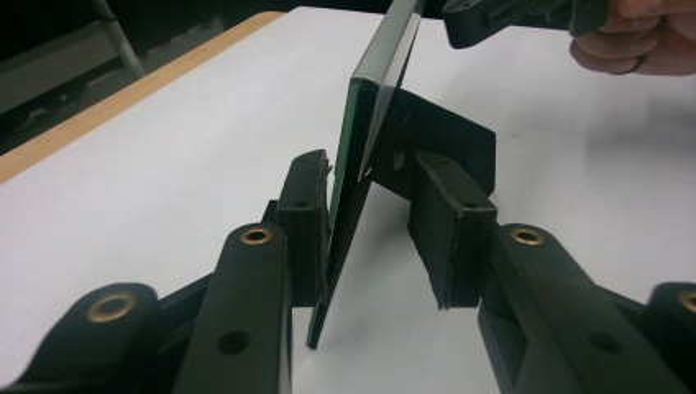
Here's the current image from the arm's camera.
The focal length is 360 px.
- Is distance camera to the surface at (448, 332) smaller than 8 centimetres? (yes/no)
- no
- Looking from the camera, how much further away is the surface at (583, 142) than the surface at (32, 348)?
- 8.6 centimetres.
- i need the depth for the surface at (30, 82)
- Somewhere near 140.6 centimetres.
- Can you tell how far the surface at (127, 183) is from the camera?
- 29.4 centimetres from the camera.
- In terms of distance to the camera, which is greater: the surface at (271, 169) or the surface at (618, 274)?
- That would be the surface at (271, 169).
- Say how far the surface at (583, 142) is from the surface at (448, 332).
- That's roughly 20.5 centimetres.
